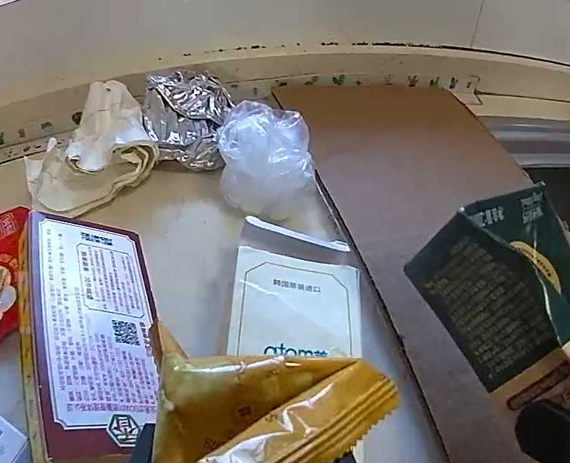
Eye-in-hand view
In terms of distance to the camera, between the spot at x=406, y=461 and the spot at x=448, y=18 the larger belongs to the spot at x=448, y=18.
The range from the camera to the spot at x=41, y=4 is 25 cm.
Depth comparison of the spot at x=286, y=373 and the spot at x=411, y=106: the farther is the spot at x=411, y=106.
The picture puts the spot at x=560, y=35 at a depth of 37 cm.
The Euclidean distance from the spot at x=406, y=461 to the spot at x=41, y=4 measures 33 cm.
